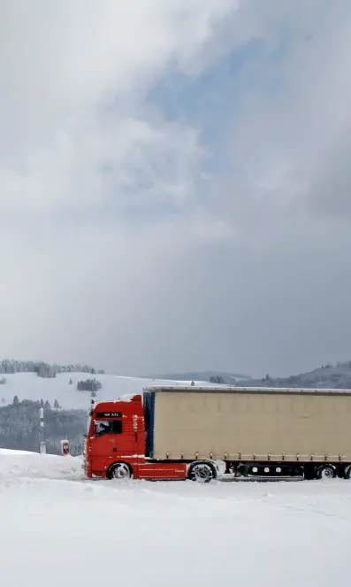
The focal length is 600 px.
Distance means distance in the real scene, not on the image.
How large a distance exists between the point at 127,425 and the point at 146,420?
3.35 ft

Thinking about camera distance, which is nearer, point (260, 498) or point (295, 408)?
point (260, 498)

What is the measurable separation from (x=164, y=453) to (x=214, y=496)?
4.45m

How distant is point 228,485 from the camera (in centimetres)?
2169

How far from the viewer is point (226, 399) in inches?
913

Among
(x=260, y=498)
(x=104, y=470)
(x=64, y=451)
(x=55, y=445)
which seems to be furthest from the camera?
(x=55, y=445)

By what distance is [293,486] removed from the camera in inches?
851

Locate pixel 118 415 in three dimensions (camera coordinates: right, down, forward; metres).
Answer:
(-2.15, 4.57, 22.52)

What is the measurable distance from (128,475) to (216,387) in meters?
4.63

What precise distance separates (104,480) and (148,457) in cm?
184

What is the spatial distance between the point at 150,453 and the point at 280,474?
5.05 m

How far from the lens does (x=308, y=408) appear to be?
23.7 metres

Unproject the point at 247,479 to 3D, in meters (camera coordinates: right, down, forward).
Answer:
(2.86, 7.42, 24.03)

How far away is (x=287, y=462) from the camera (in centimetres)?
2325

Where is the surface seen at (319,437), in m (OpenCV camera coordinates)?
(5.64, 5.64, 23.53)

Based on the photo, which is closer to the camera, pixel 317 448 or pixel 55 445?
pixel 317 448

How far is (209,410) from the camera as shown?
75.4 feet

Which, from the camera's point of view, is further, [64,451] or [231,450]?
[64,451]

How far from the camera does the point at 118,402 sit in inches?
893

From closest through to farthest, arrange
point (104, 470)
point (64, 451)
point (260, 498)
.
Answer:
point (260, 498)
point (104, 470)
point (64, 451)

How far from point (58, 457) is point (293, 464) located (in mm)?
13048

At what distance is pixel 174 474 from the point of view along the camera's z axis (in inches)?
880

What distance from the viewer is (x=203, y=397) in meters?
23.0
